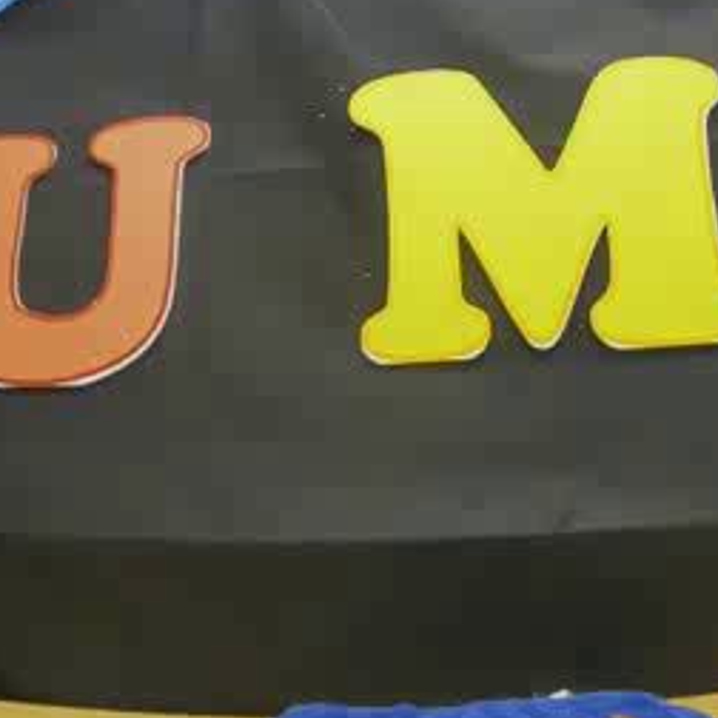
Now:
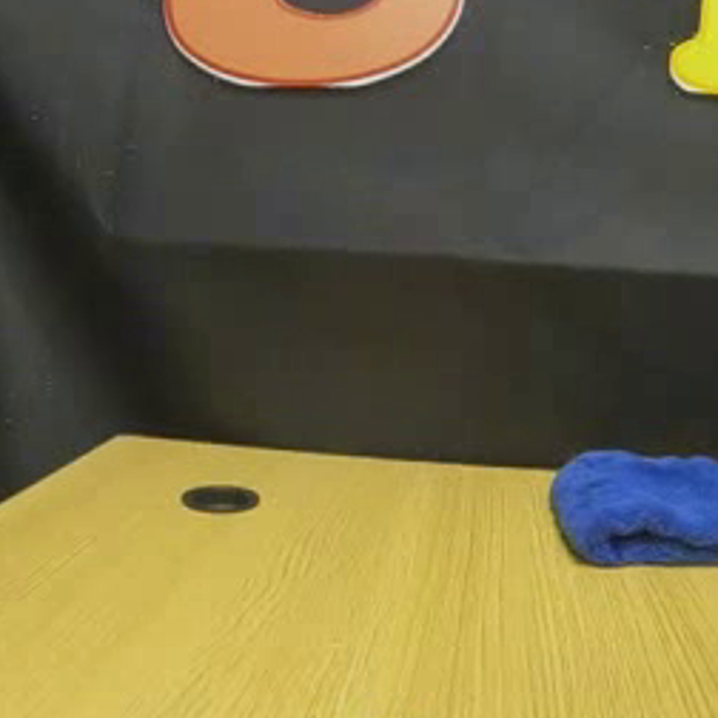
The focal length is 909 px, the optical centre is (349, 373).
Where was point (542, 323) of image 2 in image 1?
[257, 588]
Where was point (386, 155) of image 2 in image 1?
[115, 447]
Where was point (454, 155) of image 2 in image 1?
[168, 438]
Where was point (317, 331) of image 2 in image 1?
[65, 602]
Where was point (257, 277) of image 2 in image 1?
[11, 555]
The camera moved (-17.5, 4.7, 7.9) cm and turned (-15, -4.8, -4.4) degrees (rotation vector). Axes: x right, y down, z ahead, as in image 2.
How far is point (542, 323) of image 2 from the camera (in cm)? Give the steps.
Same point in image 1: (257, 588)
Lens distortion: too large to triangulate
Depth ≈ 70.8 cm
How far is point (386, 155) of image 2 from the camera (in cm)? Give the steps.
Same point in image 1: (115, 447)
Lens distortion: too large to triangulate
Depth ≈ 72.5 cm
